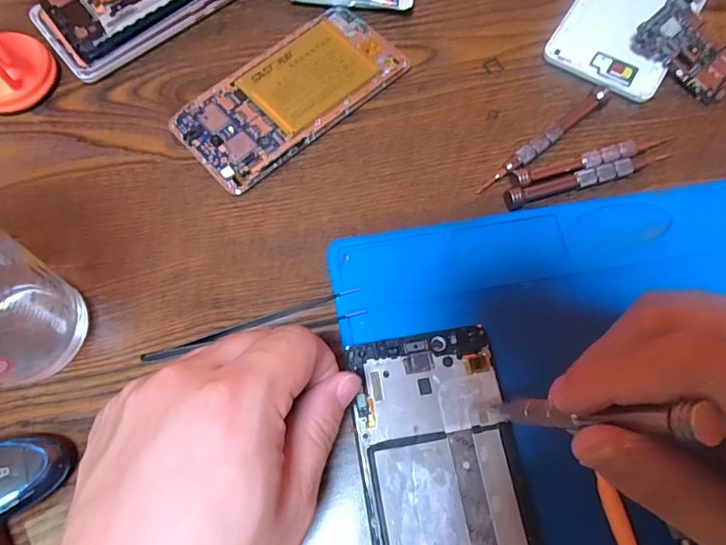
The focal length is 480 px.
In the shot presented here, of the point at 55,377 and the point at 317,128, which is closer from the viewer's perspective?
the point at 55,377

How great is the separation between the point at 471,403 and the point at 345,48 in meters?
0.228

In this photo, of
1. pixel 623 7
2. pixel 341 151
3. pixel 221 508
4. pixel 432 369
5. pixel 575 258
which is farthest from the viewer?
pixel 623 7

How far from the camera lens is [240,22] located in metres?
0.334

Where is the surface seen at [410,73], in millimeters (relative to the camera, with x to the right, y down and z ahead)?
(31, -127, 313)

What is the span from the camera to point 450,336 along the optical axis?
241 mm

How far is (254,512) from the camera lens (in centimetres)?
14.5

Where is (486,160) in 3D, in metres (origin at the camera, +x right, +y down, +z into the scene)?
(0.074, -0.066, 0.288)

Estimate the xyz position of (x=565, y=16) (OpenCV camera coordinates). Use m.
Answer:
(0.133, -0.168, 0.324)

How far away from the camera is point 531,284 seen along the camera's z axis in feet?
0.835

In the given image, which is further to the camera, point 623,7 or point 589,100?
point 623,7

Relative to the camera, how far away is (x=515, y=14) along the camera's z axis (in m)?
0.332

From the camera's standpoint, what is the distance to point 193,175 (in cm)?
28.6

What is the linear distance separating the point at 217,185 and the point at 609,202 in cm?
22.7

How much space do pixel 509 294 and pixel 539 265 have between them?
0.078 ft

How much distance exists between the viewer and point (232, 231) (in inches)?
10.76

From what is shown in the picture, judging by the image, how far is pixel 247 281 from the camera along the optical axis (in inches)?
10.29

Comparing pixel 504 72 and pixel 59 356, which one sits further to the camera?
pixel 504 72

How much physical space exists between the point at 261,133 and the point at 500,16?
7.20 inches

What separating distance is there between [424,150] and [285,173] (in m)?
0.084

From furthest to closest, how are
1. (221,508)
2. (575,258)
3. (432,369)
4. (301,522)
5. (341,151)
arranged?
(341,151), (575,258), (432,369), (301,522), (221,508)

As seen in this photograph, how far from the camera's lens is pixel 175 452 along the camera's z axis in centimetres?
14.6

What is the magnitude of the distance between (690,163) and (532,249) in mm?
115
